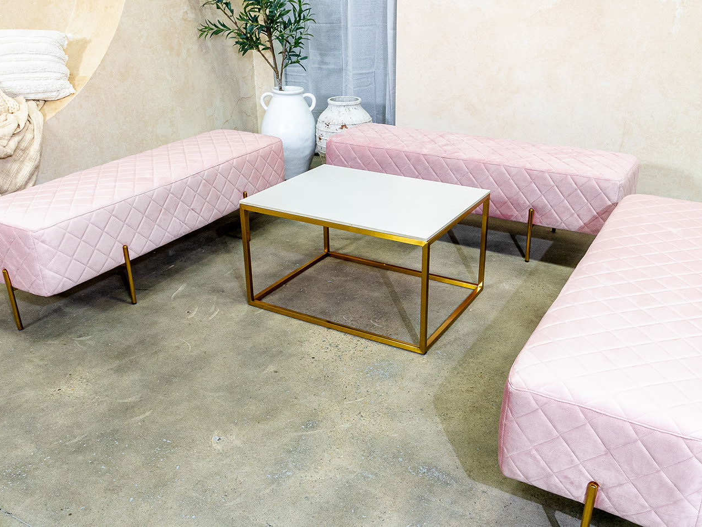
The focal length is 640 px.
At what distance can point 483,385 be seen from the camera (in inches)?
77.2

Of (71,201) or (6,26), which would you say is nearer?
(71,201)

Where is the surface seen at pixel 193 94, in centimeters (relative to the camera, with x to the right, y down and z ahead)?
(-98, -104, 396)

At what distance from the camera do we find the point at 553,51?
3208 mm

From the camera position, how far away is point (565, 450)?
1330 mm

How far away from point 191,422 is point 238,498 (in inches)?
13.7

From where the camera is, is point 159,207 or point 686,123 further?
point 686,123

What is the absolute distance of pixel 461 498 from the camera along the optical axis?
1.55 meters

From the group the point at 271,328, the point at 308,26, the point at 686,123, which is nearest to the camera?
the point at 271,328

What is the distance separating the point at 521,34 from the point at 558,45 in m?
0.20

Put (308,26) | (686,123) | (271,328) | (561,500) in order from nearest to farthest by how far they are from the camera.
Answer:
(561,500) < (271,328) < (686,123) < (308,26)

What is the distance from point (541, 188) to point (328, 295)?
0.99 metres

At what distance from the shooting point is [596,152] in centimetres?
278

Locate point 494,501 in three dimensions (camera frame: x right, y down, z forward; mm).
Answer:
(350, 580, 1541)

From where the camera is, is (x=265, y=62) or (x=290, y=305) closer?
(x=290, y=305)

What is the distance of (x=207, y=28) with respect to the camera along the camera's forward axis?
12.4 feet

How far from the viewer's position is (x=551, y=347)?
1.44 meters

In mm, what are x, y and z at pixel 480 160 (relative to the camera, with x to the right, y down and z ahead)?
(566, -451, 2758)

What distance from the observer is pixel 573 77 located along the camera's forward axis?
10.5ft

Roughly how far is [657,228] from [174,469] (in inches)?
66.1

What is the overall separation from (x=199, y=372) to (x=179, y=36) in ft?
8.03

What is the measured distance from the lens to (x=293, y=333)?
7.46 feet

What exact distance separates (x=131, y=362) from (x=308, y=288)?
0.76m
